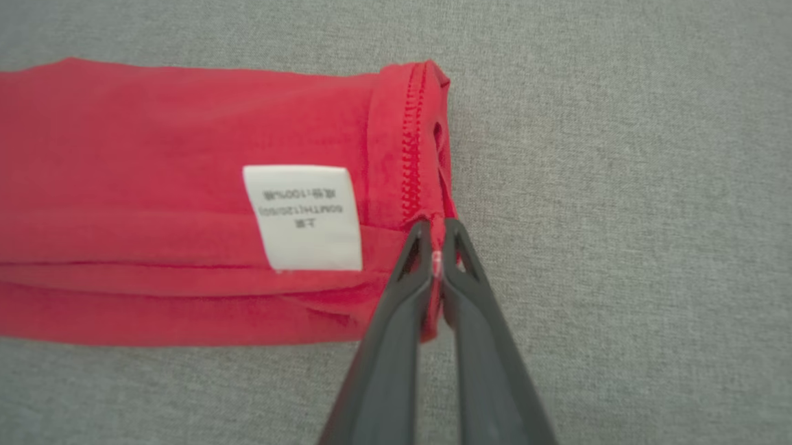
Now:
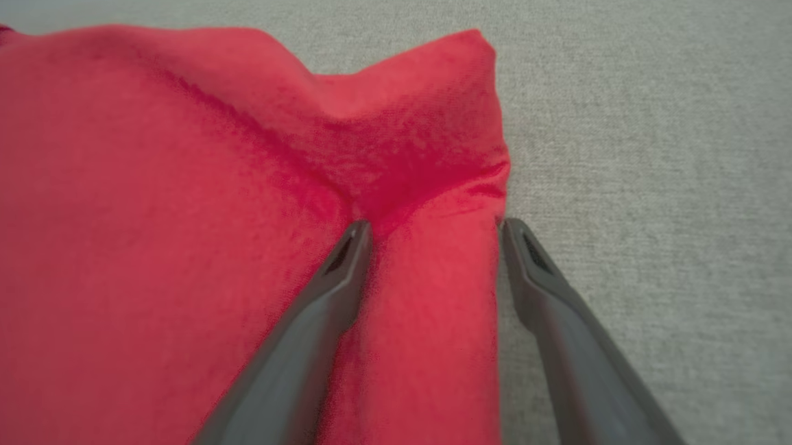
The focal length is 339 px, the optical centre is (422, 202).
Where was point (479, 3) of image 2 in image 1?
out of view
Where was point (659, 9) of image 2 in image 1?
out of view
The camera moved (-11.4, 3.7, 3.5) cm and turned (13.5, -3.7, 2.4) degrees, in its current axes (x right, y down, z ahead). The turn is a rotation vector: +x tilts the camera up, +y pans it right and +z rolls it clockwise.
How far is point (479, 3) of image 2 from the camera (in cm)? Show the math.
Same point in image 1: out of view, so can't triangulate
Estimated depth ≈ 20.0 cm
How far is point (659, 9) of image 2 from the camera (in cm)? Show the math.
Same point in image 1: out of view, so can't triangulate
Estimated depth ≈ 18.3 cm
